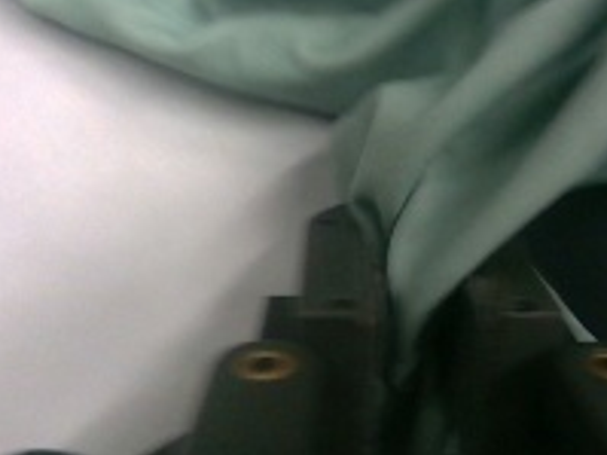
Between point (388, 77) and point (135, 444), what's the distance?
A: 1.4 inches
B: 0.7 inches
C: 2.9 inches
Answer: C
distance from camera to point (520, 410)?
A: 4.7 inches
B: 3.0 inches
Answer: B
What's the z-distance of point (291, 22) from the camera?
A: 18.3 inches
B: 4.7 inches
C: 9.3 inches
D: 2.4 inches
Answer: B
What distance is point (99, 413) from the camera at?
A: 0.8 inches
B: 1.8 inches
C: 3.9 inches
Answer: C
